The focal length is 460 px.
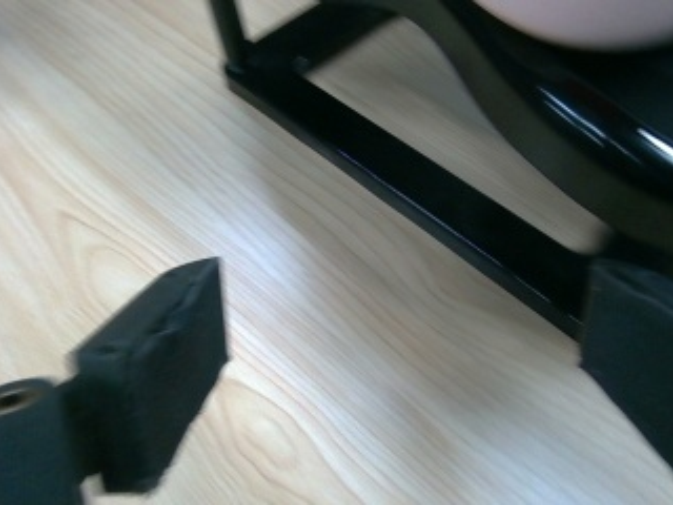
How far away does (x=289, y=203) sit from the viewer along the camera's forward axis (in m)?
0.235

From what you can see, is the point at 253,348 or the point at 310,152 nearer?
the point at 253,348

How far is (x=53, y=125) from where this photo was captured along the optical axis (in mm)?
279

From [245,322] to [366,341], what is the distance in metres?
0.054

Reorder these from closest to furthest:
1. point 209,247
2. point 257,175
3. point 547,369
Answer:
point 547,369 → point 209,247 → point 257,175

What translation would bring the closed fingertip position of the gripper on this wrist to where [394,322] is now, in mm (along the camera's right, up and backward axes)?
(9, -24, -85)

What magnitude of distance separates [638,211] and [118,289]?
8.19 inches

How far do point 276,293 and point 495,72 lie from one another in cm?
13.1

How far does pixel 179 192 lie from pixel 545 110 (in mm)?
189

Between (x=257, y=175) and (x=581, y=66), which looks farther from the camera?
(x=257, y=175)

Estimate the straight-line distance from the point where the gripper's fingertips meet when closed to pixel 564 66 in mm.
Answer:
68

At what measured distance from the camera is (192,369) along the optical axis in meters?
0.080

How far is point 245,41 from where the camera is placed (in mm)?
263

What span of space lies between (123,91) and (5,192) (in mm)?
88

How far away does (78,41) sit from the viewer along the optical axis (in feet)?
1.051

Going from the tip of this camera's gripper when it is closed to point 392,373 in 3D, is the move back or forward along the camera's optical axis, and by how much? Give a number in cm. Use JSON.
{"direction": "forward", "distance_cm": 7.4}

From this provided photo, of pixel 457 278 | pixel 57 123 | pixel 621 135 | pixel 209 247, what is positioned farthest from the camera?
pixel 57 123

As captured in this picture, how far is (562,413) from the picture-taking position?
171 mm

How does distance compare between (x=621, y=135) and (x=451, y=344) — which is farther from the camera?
(x=451, y=344)

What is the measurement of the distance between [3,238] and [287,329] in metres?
0.156

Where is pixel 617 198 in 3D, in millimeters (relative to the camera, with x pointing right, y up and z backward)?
(69, 13, -108)

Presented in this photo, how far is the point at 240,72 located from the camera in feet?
0.891

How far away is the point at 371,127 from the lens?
0.792 ft

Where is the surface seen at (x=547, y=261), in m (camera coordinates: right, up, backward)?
(0.092, -0.004, -0.192)

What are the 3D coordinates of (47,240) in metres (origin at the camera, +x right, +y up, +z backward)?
(-0.143, 0.006, -0.235)

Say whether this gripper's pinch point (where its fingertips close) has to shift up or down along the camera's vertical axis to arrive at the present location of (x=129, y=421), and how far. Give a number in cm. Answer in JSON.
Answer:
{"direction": "down", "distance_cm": 1.7}

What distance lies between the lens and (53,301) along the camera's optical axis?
0.217m
